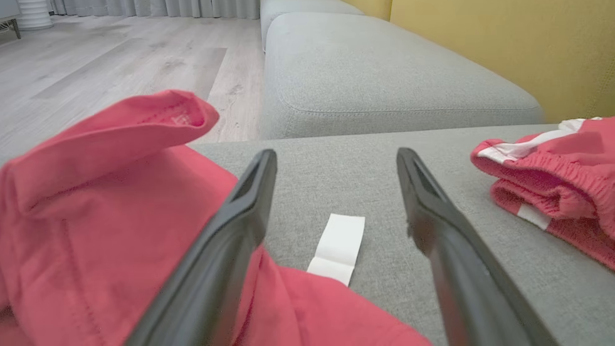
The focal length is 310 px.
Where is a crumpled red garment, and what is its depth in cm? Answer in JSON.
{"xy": [78, 220], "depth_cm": 11.6}
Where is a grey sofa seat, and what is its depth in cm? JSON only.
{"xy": [560, 309], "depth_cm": 16.4}
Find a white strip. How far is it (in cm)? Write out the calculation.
Pixel: (338, 248)
Opposite edges: (320, 239), (358, 252)
Span in pixels = sqrt((358 - 320)**2 + (252 - 239)**2) = 40 px
True span ~ 2.5 cm
Depth = focal length * true span / span in pixels = 310 * 2.5 / 40 = 19.4 cm
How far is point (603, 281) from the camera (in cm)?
18.0
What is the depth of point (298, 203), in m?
0.232
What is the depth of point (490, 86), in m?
0.621
